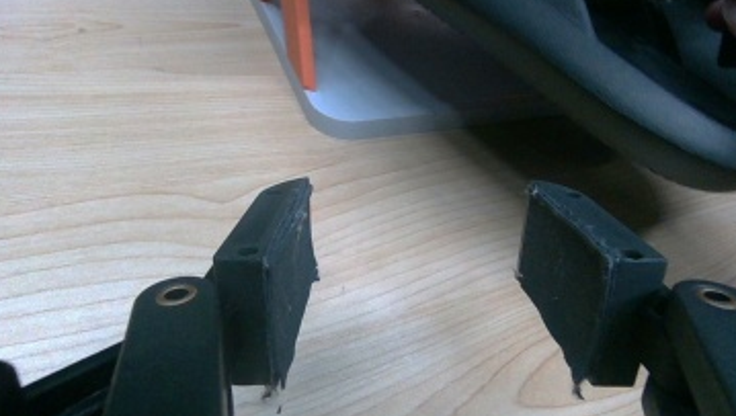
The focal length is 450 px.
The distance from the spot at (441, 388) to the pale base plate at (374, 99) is 160 millimeters.
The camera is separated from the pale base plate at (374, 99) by 254 millimeters.
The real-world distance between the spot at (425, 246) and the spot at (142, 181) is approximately 128 millimeters.
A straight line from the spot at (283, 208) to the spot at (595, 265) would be 59 millimeters long.
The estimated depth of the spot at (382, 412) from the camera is 148 millimeters.
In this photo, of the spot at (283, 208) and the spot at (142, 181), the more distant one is the spot at (142, 181).
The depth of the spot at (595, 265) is 76 millimeters.
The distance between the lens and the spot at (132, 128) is 219 millimeters.
